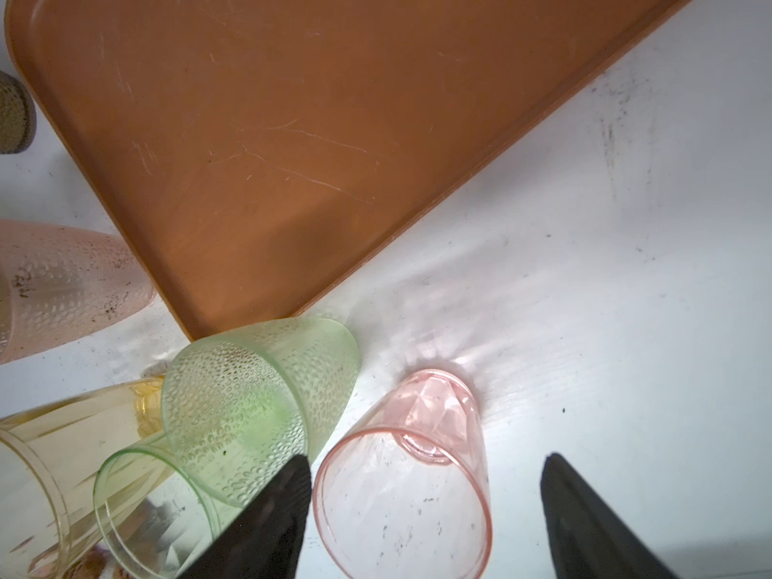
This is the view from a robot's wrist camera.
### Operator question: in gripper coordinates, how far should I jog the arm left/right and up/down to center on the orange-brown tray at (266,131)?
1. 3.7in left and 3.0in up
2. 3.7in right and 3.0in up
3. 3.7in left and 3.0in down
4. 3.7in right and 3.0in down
1. 3.7in left and 3.0in up

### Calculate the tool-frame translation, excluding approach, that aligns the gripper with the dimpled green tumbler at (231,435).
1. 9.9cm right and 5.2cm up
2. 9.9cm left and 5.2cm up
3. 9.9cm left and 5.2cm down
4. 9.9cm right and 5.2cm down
3. 9.9cm left and 5.2cm down

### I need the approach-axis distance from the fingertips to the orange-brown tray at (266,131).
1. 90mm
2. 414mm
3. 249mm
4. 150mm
4. 150mm

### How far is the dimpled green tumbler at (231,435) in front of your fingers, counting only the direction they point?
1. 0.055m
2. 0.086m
1. 0.055m

